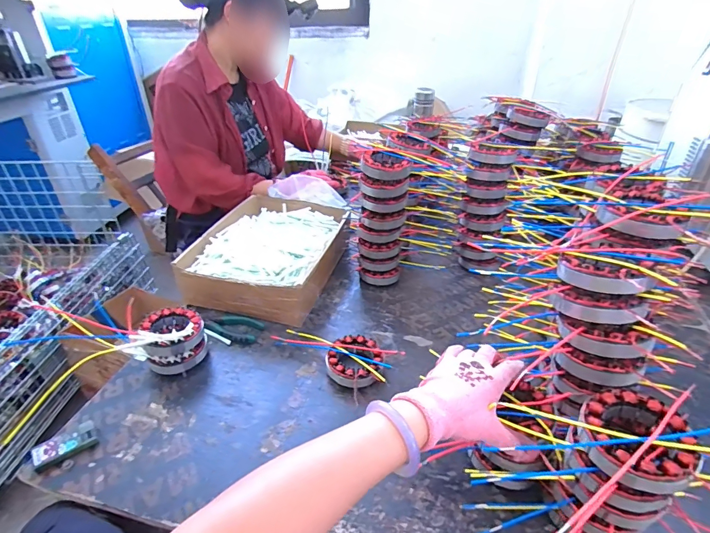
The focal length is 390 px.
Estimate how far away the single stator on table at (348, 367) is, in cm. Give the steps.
Edge pixels: (325, 357), (383, 357)
True size ~ 8.9 cm
Size in the image = 383 - 325 = 58 px
Distance = focal length * true size / size in the image = 390 * 8.9 / 58 = 59.8 cm
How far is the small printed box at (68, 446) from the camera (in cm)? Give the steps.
Edge pixels: (32, 461), (96, 430)
True size ~ 8.9 cm
Size in the image = sqrt((96 - 32)**2 + (461 - 430)**2) = 71 px
Distance = focal length * true size / size in the image = 390 * 8.9 / 71 = 48.9 cm
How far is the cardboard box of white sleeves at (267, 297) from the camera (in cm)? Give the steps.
Edge pixels: (171, 263), (338, 263)
True size ~ 33.8 cm
Size in the image = 338 - 171 = 167 px
Distance = focal length * true size / size in the image = 390 * 33.8 / 167 = 78.9 cm
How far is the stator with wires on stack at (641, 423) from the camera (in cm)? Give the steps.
Edge pixels: (587, 454), (701, 454)
True size ~ 10.1 cm
Size in the image = 701 - 587 = 114 px
Distance = focal length * true size / size in the image = 390 * 10.1 / 114 = 34.6 cm
